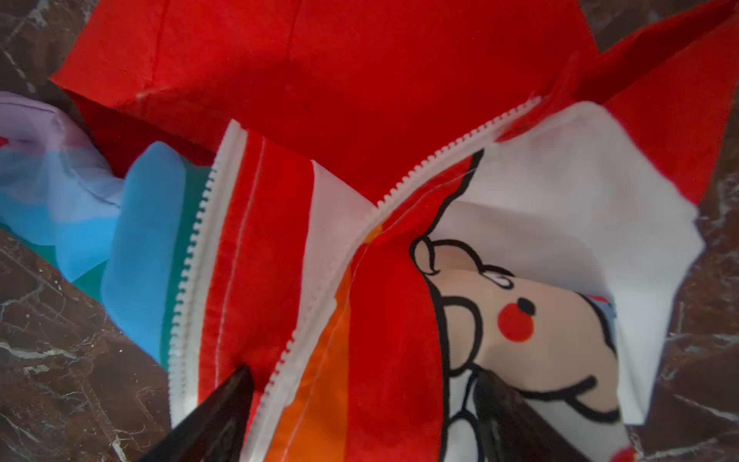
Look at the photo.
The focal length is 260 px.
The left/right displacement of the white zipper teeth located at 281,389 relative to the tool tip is 1 inch left.
